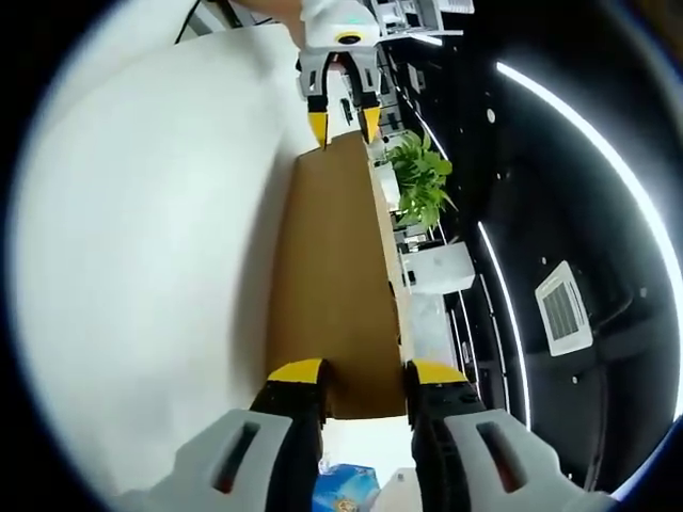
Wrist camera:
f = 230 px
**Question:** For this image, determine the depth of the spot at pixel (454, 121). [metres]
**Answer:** 3.674 m

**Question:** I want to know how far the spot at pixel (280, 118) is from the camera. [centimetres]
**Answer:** 23.2 cm

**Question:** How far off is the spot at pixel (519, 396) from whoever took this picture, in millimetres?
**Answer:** 3049 mm

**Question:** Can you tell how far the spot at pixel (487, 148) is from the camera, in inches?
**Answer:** 117.6 in

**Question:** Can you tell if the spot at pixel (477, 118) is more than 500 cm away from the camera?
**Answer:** no

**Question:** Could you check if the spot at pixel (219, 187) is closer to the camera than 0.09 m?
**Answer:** no

